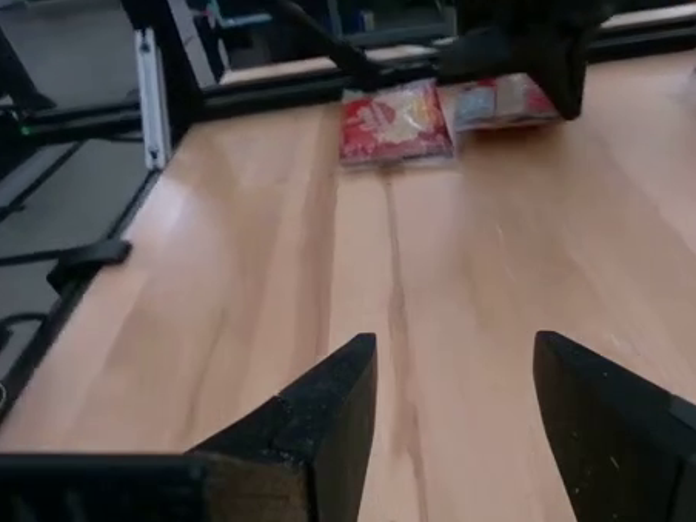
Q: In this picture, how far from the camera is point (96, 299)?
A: Approximately 375 millimeters
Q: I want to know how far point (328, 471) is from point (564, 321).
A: Approximately 237 millimeters
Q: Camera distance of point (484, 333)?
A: Approximately 274 millimeters
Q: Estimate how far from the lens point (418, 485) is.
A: Approximately 215 millimeters
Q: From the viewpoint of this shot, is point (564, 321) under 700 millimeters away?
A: Yes
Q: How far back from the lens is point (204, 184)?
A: Approximately 489 millimeters
